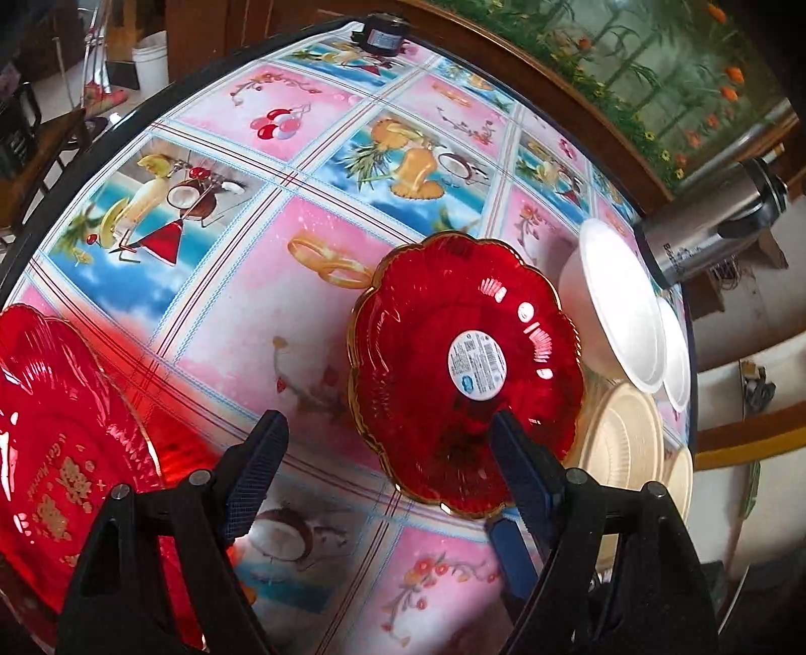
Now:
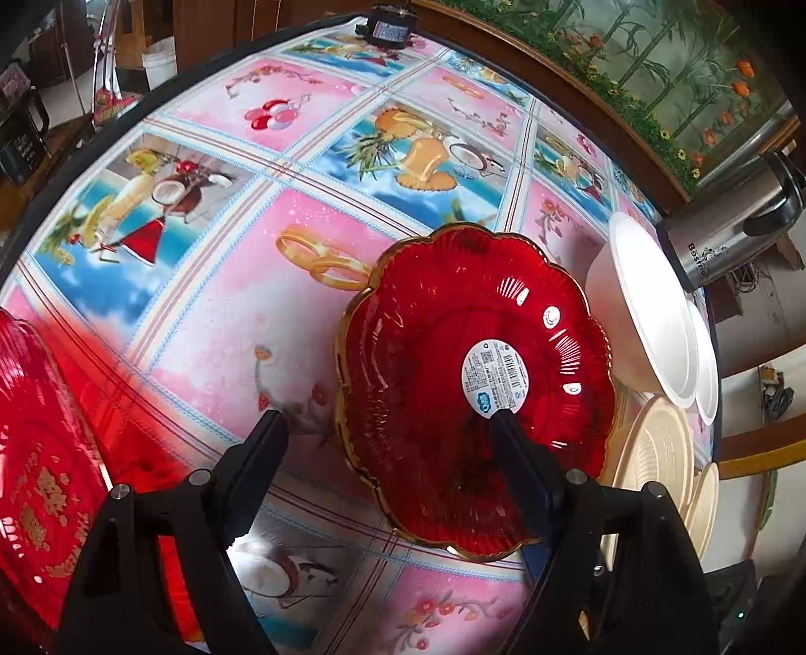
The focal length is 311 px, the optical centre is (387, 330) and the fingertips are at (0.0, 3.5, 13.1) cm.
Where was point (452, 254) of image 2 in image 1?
[441, 259]
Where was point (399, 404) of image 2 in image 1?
[398, 385]
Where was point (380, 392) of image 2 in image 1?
[383, 375]
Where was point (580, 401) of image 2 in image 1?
[551, 385]
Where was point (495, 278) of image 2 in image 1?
[477, 278]
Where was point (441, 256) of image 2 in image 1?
[431, 261]
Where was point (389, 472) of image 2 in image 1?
[392, 440]
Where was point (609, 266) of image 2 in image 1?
[579, 267]
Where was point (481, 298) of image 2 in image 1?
[465, 296]
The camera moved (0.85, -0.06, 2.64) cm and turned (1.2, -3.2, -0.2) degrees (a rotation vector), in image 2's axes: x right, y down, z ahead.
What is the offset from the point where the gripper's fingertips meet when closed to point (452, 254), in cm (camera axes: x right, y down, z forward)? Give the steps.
In image 1: (441, 259)
Lens distortion: small
Without the rotation = (441, 259) rotated by (-1.2, 3.2, 0.2) degrees = (459, 265)
Parallax in y = 265 − 254 = 11 px
Pixels from centre = 265 − 330 = -65 px
Depth = (focal length × move down − pixels from centre × move ahead) / parallax = (311 × (-0.06) − (-65) × 2.64) / 11 = (-18.66 − (-171.6)) / 11 = 152.94 / 11 = 13.9 cm
Right of the camera = (x − centre x) × depth / focal length = (452 − 387) × 13.9 / 311 = 2.9 cm
Down from the camera = (y − centre y) × depth / focal length = (254 − 330) × 13.9 / 311 = -3.4 cm
Offset = (right, down, depth) − fingertips = (2.9, -3.4, 13.9) − (0.0, 3.5, 13.1) = (2.9, -6.9, 0.8) cm
Between the fingers? no
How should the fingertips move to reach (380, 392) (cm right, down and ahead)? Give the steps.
In image 1: (383, 375)
Lens distortion: small
Without the rotation = (383, 375) rotated by (-1.2, 3.2, 0.2) degrees = (400, 382)
Parallax in x = 400 − 380 = 20 px
Pixels from centre = 400 − 387 = 13 px
Depth = (focal length × move right − pixels from centre × move ahead) / parallax = (311 × 0.85 − 13 × 2.64) / 20 = (264.35 − 34.32) / 20 = 230.03 / 20 = 11.5 cm
Right of the camera = (x − centre x) × depth / focal length = (380 − 387) × 11.5 / 311 = -0.3 cm
Down from the camera = (y − centre y) × depth / focal length = (392 − 330) × 11.5 / 311 = 2.3 cm
Offset = (right, down, depth) − fingertips = (-0.3, 2.3, 11.5) − (0.0, 3.5, 13.1) = (-0.3, -1.2, -1.6) cm
Between the fingers? maybe
